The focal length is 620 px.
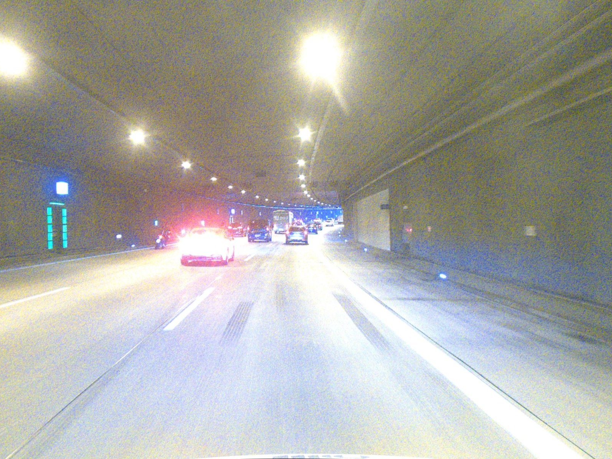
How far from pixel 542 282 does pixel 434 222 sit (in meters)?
9.73

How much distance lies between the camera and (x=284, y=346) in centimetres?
787

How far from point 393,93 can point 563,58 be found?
7051 millimetres

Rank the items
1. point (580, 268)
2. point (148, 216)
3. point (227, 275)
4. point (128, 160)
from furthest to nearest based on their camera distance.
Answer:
point (148, 216) > point (128, 160) > point (227, 275) > point (580, 268)

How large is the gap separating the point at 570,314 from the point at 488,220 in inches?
273

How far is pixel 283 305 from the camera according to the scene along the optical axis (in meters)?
12.2

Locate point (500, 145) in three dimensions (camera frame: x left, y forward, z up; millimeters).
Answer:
(-4972, 15925, 2049)

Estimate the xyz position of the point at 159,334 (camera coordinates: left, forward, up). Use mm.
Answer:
(2041, 8546, -1387)

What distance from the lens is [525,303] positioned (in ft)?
39.4

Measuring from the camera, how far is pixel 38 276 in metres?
17.3

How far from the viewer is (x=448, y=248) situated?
21.4 meters

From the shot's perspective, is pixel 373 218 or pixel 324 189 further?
pixel 324 189

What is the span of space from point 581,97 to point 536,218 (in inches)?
121

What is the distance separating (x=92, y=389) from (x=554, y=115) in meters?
10.5

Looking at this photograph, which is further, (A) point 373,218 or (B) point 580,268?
(A) point 373,218

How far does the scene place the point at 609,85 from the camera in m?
10.7

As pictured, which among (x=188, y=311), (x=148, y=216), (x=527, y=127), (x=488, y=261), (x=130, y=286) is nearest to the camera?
(x=188, y=311)

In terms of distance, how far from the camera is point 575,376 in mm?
6555

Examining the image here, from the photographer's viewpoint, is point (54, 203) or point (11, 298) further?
point (54, 203)

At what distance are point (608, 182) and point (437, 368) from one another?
5.97 m

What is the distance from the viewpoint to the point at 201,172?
4260 centimetres

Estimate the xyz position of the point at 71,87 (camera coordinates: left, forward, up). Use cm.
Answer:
(589, 1534, 340)

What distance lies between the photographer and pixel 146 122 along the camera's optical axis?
71.4 feet
